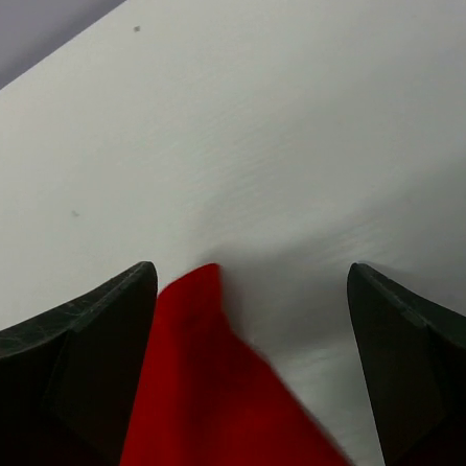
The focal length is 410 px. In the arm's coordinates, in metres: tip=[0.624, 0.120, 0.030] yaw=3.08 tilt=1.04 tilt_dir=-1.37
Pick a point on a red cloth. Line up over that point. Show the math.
Red cloth: pixel (210, 408)
Going straight down, the gripper lands at: (261, 265)
Offset right in the image ≈ -0.021 m
Offset up in the image ≈ -0.056 m
Image right, in the arm's axes = (cos(yaw), sin(yaw)) = (cos(3.08), sin(3.08)) = (-0.998, 0.062)
Image up, in the arm's axes = (-sin(yaw), cos(yaw)) = (-0.062, -0.998)
Move = offset right * image right + offset up * image up = -0.021 * (-0.998, 0.062) + (-0.056) * (-0.062, -0.998) = (0.024, 0.055) m
Goal = tip + move = (0.624, 0.120) + (0.024, 0.055) = (0.648, 0.175) m
Distance to move = sqrt(0.024^2 + 0.055^2) = 0.060 m
Lined up before moving (within 0.02 m)? 0.060 >= 0.02, so no
